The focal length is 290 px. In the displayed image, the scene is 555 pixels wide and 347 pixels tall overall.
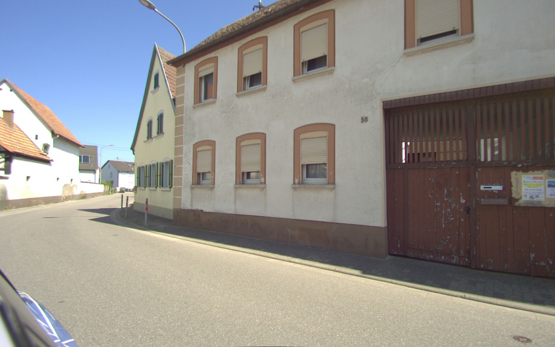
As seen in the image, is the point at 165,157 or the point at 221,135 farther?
the point at 165,157

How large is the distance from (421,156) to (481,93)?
4.82 feet

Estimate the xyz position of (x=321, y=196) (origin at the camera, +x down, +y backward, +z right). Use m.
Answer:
(0.57, -6.98, 1.16)

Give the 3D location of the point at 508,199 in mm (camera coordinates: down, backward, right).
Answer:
(461, -5001, 4079)

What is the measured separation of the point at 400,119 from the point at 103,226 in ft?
35.4

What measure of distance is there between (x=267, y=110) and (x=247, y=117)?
2.36ft

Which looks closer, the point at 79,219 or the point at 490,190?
the point at 490,190

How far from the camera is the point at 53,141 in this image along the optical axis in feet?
78.0

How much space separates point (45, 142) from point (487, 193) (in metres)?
28.4

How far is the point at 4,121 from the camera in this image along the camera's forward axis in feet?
67.3

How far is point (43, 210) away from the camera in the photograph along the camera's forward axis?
17.6 m

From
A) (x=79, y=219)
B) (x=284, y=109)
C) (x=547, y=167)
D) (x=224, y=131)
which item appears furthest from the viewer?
(x=79, y=219)

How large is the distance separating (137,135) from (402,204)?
16376 mm

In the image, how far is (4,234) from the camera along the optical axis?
337 inches

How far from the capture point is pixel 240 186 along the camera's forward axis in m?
8.53

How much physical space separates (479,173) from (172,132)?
11.5 metres

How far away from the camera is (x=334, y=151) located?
268 inches

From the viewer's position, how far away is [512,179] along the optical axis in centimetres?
505

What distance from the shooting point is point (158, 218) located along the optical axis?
13402 millimetres

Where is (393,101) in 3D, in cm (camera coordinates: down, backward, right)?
(-145, -606, 253)

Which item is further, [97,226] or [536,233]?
[97,226]

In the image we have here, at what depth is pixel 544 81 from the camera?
4.65m

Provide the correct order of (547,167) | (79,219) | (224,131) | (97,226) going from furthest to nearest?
(79,219)
(97,226)
(224,131)
(547,167)
